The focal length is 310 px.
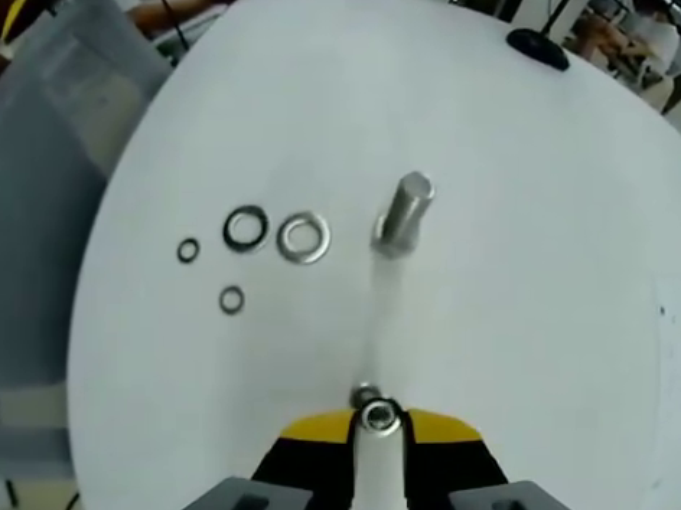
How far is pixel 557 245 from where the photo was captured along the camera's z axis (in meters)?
0.208

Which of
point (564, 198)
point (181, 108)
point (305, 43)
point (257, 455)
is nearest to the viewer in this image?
point (257, 455)

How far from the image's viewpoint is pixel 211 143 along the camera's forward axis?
0.753 ft

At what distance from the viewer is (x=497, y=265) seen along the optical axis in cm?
20.0

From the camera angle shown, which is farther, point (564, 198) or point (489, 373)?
point (564, 198)

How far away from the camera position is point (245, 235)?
201 millimetres

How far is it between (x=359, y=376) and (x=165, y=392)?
0.131 meters

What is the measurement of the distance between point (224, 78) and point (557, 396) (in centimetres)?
41.1

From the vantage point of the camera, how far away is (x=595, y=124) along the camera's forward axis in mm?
271

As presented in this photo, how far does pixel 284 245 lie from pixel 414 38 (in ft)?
0.979

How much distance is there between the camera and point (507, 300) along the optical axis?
0.191 m

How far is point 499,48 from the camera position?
1.003 ft

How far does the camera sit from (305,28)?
0.965ft

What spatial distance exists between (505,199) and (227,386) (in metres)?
0.245

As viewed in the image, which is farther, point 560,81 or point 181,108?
point 560,81

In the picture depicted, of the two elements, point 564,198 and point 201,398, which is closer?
point 201,398

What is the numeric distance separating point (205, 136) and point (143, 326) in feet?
0.526

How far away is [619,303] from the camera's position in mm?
193

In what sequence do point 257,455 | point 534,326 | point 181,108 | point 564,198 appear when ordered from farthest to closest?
point 181,108, point 564,198, point 534,326, point 257,455

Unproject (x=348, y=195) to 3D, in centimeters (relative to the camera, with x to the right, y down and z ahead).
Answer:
(0.5, -4.2, 21.4)

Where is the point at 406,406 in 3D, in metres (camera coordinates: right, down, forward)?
(0.039, 0.093, 0.168)

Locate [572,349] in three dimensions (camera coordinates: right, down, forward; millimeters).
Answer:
(178, 71, 179)

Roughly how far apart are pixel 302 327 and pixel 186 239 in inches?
4.13
